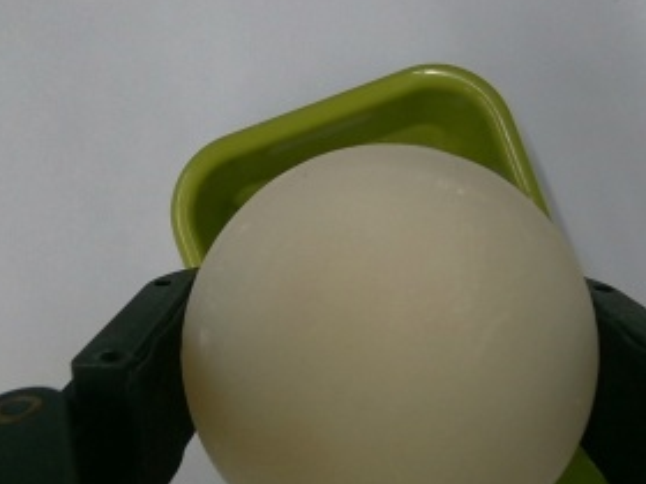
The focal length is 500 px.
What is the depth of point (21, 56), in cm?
17.3
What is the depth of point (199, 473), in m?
0.164
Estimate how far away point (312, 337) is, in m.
0.066
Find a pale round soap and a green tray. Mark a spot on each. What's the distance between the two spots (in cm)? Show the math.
Pale round soap: pixel (391, 330), depth ≈ 6.5 cm
Green tray: pixel (427, 107), depth ≈ 13.5 cm
Difference across the image ≈ 5.4 cm
Depth difference = 13.5 - 6.5 = 7.0 cm
Total distance = sqrt(difference across the image^2 + depth difference^2) = sqrt(5.4^2 + 7.0^2) = 8.8 cm
